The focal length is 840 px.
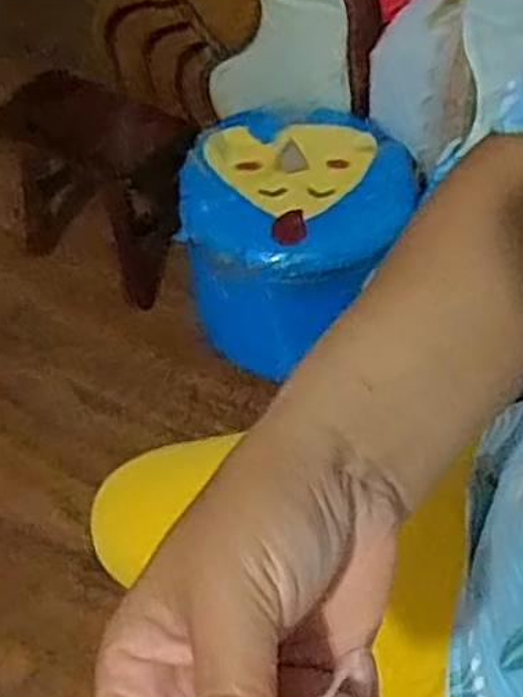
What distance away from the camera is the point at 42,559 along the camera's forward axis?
3.787 feet

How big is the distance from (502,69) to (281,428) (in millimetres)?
839

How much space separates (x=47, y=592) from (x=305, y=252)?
0.552 m

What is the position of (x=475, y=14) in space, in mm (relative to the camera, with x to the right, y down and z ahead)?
(244, -371, 972)

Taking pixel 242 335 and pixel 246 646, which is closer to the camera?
pixel 246 646

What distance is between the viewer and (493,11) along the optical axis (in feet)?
3.138

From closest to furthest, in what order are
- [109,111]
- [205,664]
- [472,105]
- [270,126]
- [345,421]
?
1. [205,664]
2. [345,421]
3. [472,105]
4. [270,126]
5. [109,111]

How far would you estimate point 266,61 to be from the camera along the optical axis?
1.224m

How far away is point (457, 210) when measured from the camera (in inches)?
13.46

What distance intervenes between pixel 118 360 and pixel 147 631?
1.114 meters

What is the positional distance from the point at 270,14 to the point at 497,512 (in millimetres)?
923

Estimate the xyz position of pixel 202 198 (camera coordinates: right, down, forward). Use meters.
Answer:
(-0.068, -0.185, 1.130)

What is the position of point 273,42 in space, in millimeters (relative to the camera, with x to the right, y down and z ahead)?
(24, -406, 1207)

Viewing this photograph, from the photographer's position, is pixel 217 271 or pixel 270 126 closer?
pixel 217 271

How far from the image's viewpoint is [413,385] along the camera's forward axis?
0.890 feet

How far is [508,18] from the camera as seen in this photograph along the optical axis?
0.951 metres

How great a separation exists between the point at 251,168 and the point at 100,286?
0.333 meters

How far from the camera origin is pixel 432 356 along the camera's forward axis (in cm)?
27.9

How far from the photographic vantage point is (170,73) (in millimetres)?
1353

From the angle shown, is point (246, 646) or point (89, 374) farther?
point (89, 374)

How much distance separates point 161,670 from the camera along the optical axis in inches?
8.88

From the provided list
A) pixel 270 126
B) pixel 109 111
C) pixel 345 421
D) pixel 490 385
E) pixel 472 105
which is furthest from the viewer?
pixel 109 111

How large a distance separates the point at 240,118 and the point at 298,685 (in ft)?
3.545
